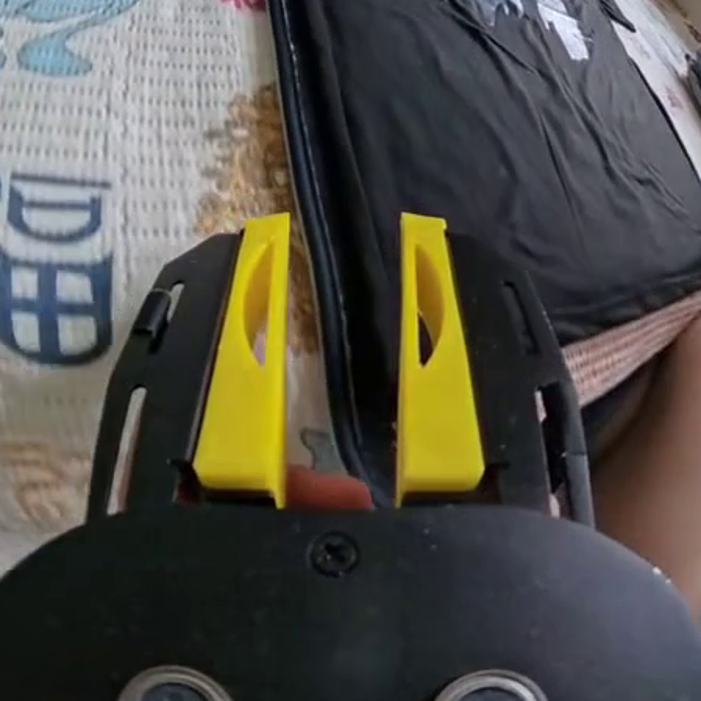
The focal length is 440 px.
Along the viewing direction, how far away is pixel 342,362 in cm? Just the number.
25.9
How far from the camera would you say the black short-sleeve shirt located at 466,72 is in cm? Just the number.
34.5
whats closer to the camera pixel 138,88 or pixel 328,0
pixel 138,88
